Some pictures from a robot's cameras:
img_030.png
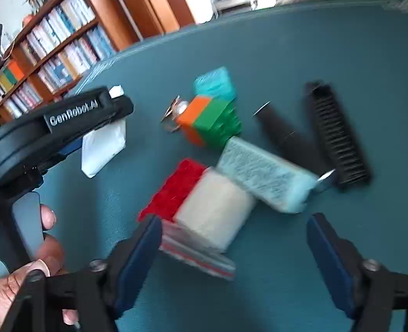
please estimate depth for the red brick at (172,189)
6.7 inches
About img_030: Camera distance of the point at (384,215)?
4.5 inches
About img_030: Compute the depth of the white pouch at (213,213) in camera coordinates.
5.1 inches
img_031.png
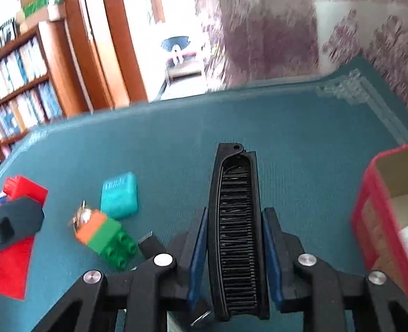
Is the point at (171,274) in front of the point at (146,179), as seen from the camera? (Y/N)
Y
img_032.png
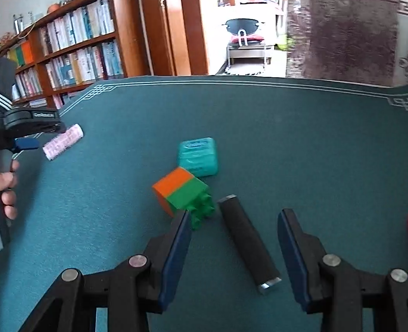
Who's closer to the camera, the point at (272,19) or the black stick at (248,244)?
the black stick at (248,244)
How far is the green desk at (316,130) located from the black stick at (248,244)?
7.1 inches
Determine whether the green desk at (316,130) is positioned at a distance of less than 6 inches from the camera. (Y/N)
N
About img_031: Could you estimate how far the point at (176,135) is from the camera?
12.6 inches
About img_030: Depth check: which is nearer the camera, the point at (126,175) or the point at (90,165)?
the point at (90,165)
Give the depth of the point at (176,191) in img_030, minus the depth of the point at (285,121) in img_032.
-4.9 inches
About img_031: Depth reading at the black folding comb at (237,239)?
4.1 inches
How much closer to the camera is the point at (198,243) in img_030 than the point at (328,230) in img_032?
1.4 inches
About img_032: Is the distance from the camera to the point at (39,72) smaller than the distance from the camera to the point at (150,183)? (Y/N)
N
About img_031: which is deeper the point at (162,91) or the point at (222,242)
the point at (162,91)
